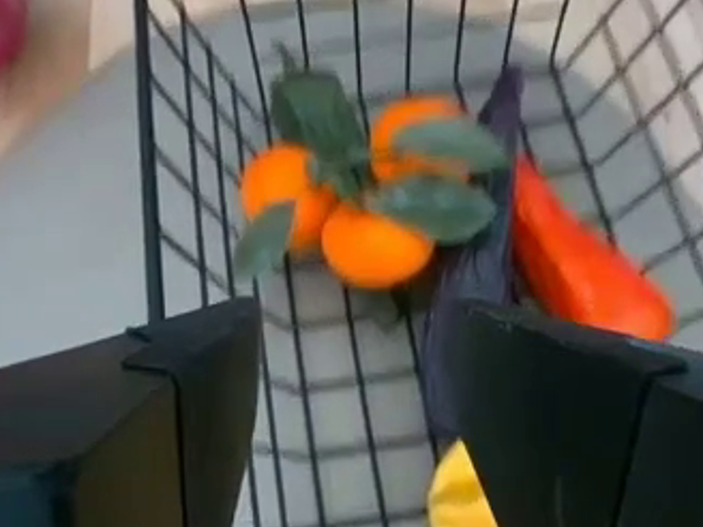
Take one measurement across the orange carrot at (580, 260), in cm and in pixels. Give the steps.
Physical span ≈ 3.6 cm
Edges: (540, 301), (602, 238)
Span in pixels = sqrt((602 - 540)^2 + (301 - 238)^2) = 88 px
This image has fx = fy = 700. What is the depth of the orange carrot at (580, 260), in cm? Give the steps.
Distance = focal length * physical span / span in pixels = 700 * 3.6 / 88 = 28.6 cm
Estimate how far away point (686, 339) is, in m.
0.311
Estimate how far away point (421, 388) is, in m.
0.314
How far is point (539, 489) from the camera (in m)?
0.082
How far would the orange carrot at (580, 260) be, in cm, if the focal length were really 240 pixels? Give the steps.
Distance = focal length * physical span / span in pixels = 240 * 3.6 / 88 = 9.8 cm
